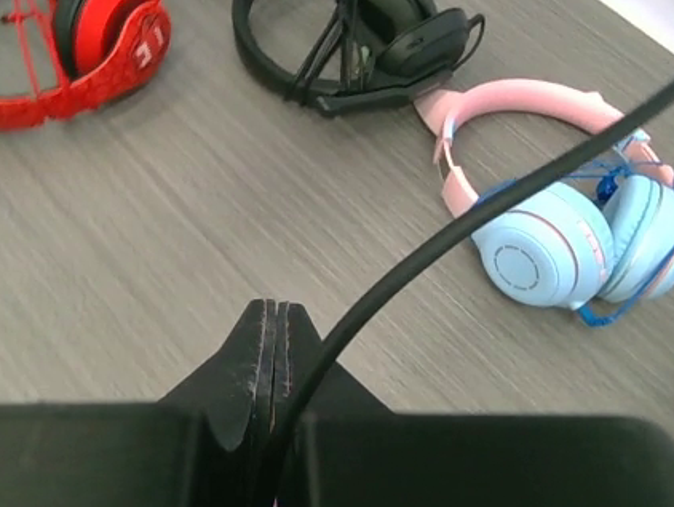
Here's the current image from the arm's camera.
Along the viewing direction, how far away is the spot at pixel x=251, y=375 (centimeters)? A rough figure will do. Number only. 10
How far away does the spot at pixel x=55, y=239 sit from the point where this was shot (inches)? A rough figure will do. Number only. 16
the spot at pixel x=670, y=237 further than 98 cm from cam no
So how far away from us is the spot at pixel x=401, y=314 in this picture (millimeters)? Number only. 435
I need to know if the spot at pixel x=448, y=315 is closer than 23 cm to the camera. no
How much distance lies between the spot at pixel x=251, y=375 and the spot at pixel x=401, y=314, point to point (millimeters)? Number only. 345
